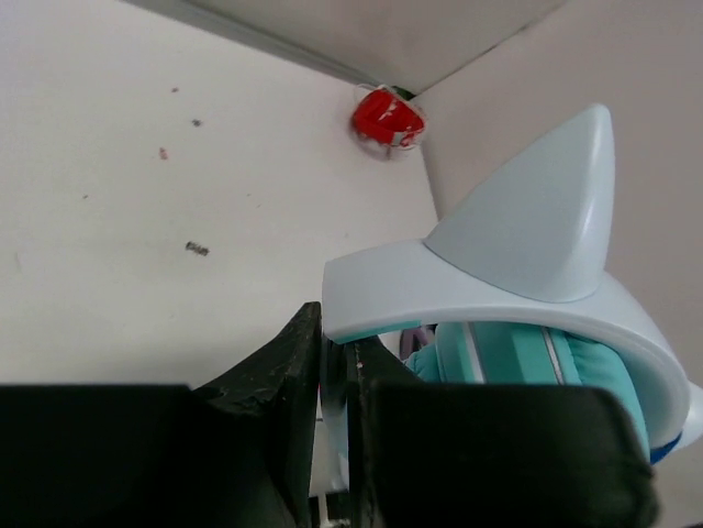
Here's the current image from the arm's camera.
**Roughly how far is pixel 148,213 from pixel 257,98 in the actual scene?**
26.1cm

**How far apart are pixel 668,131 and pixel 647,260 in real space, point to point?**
19.7cm

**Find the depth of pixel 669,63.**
64.2cm

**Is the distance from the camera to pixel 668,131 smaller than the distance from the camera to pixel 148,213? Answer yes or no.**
no

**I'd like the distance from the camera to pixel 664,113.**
65.0cm

